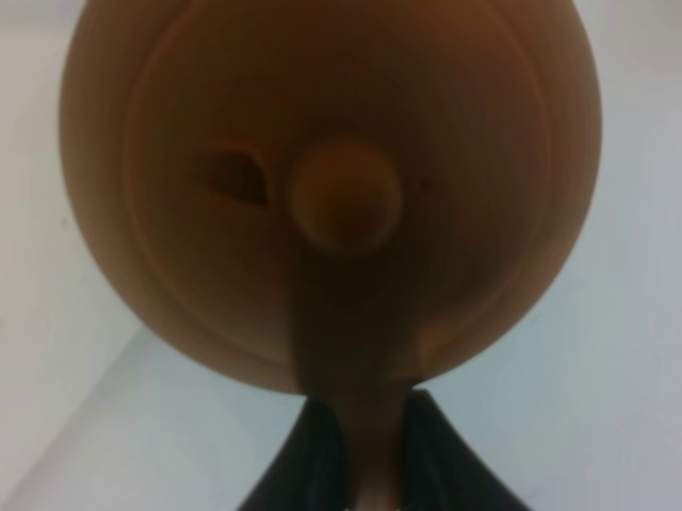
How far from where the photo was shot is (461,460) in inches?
3.53

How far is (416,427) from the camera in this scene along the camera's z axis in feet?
0.325

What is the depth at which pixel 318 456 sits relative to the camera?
9.2cm

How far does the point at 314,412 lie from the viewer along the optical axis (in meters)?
0.106

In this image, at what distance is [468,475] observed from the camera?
85mm

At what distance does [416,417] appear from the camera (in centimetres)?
10.2

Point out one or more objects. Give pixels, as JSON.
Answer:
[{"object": "brown teapot", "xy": [331, 191]}]

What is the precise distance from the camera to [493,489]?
8.2 cm

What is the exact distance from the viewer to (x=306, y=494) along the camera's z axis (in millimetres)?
83
